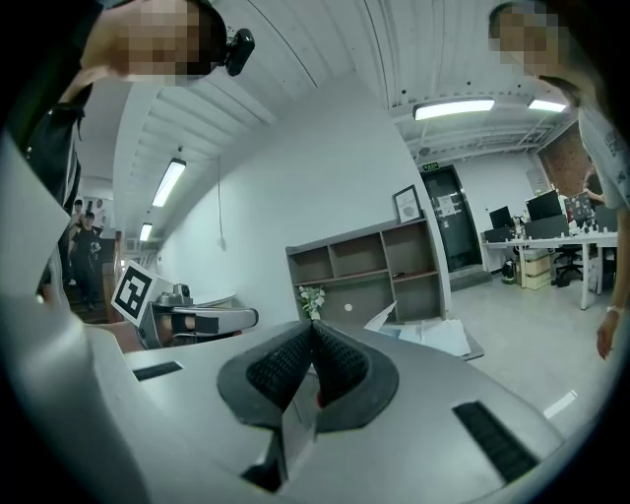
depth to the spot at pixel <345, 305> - 38.3 inches
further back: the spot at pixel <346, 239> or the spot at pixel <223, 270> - The spot at pixel <223, 270>
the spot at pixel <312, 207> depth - 42.7 inches
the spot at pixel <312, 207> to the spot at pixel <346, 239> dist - 15.6 inches
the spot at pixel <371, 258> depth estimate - 35.6 inches
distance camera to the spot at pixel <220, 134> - 55.2 inches
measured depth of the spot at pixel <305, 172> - 43.8 inches
